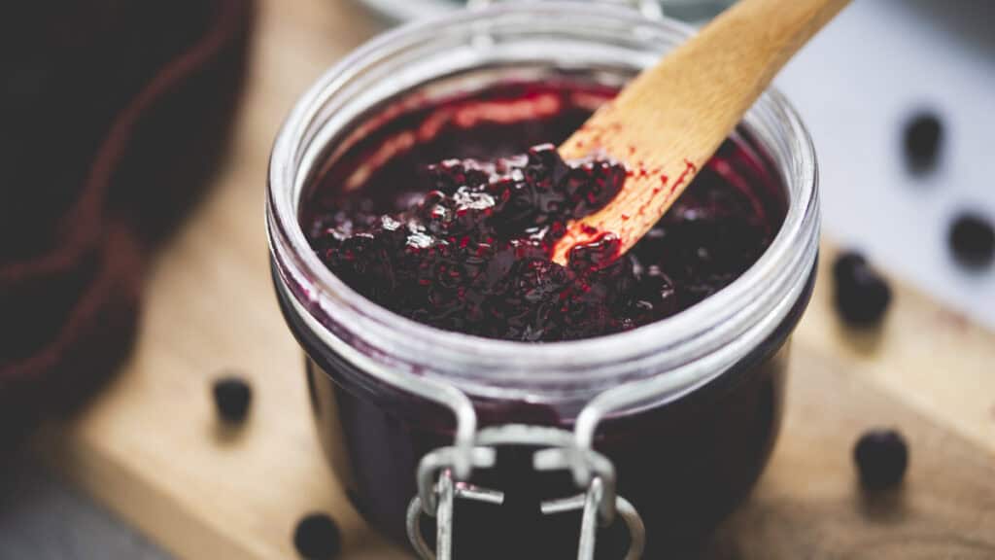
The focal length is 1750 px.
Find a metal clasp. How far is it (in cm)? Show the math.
Position in the image: (542, 461)
Edges: (419, 486), (630, 503)
Apparent size = √((630 - 419)² + (503 - 486)²) = 212 px
True size ≈ 3.2 cm
Distance from the camera = focal length × true size / apparent size = 1750 × 3.2 / 212 = 26.4 cm
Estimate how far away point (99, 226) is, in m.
0.358
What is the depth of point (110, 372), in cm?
35.7
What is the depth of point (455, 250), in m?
0.285
